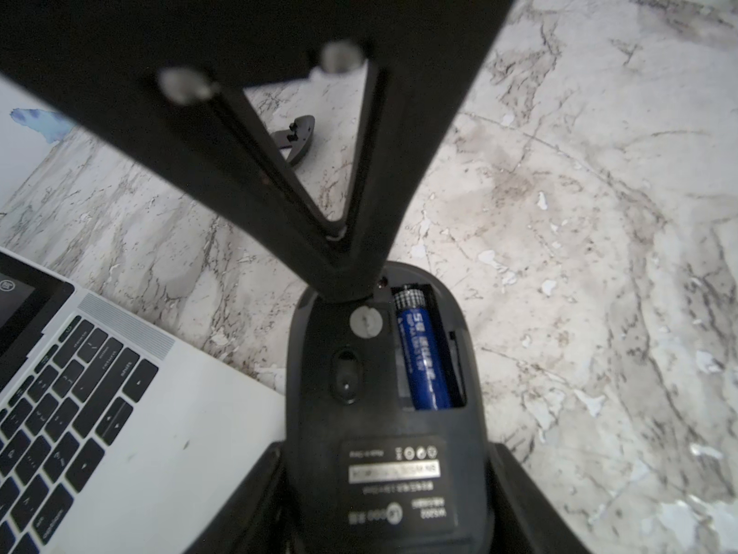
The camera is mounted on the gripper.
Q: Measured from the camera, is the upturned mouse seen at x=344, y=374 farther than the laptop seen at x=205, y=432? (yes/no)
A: no
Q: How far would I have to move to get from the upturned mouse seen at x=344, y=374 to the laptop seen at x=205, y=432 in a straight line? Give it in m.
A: Roughly 0.086 m.
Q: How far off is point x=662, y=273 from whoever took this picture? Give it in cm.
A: Somewhere near 10.3 cm.
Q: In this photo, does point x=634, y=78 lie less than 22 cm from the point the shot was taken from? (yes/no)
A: yes
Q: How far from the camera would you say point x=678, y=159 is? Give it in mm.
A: Depth: 121 mm.
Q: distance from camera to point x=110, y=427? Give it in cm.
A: 15.1 cm from the camera.
